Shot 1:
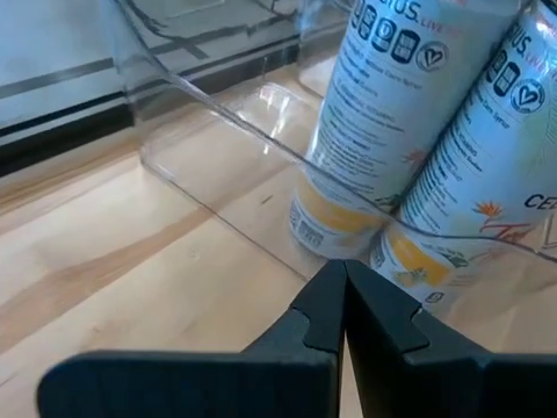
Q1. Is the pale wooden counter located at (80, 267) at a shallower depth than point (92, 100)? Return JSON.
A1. {"answer": true}

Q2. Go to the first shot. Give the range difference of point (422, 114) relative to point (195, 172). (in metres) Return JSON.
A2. {"answer_m": -0.117}

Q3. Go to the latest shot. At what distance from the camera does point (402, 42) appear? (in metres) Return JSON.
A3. {"answer_m": 0.123}

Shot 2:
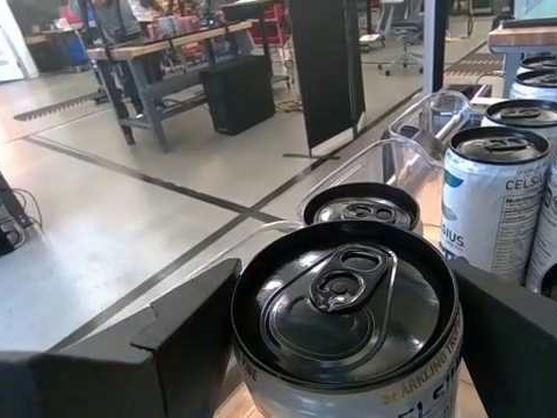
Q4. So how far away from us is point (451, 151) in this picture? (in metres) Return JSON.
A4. {"answer_m": 0.215}

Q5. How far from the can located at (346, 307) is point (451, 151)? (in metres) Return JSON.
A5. {"answer_m": 0.166}

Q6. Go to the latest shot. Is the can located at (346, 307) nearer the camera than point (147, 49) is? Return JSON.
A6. {"answer": true}

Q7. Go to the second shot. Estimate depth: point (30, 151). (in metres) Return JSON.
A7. {"answer_m": 3.904}

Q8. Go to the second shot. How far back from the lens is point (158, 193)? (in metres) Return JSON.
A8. {"answer_m": 2.703}

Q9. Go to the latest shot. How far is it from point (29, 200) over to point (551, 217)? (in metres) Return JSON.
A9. {"answer_m": 3.352}

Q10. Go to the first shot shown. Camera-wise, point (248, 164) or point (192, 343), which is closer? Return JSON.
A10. {"answer": "point (192, 343)"}

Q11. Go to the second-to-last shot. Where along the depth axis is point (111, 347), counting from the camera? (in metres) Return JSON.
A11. {"answer_m": 0.176}

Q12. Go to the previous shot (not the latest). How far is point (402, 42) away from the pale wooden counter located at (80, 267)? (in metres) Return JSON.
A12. {"answer_m": 0.182}

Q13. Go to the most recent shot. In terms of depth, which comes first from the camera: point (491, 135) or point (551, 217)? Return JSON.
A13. {"answer": "point (551, 217)"}

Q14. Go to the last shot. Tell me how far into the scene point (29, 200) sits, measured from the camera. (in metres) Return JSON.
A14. {"answer_m": 2.909}

